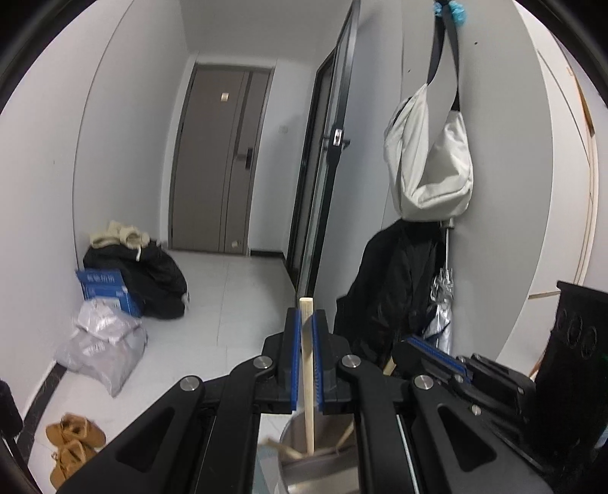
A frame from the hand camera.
Prompt: Looking at this photo, what's the depth of the spot at pixel (201, 242)? No need to be exact. Answer in a sentence.
Response: Relative to the camera, the spot at pixel (201, 242) sits at a depth of 2.29m.

Prompt: Which is nearer to the camera, would you say: the spot at pixel (334, 248) or the spot at pixel (152, 161)? Answer in a sentence.
Response: The spot at pixel (334, 248) and the spot at pixel (152, 161) differ in depth, and the closer of them is the spot at pixel (334, 248).

Prompt: Depth estimate for the spot at pixel (157, 225), please. No need to be exact. Answer in a sentence.
Response: The camera is separated from the spot at pixel (157, 225) by 1.97m.

Prompt: So how far is the spot at pixel (157, 225) from the spot at pixel (152, 161)? No need to be exact. Reply in plain English.
Response: Straight-line distance, the spot at pixel (157, 225) to the spot at pixel (152, 161): 0.66m.

Prompt: Is it the spot at pixel (236, 413) or the spot at pixel (410, 119) that's farther from the camera? Answer in a sentence.
Response: For the spot at pixel (236, 413) versus the spot at pixel (410, 119), the deeper object is the spot at pixel (410, 119).

Prompt: Length of the straight line joining the spot at pixel (334, 248) and the spot at pixel (236, 413)? No need to be exact. Answer in a sentence.
Response: Between the spot at pixel (334, 248) and the spot at pixel (236, 413), the distance is 1.08m.

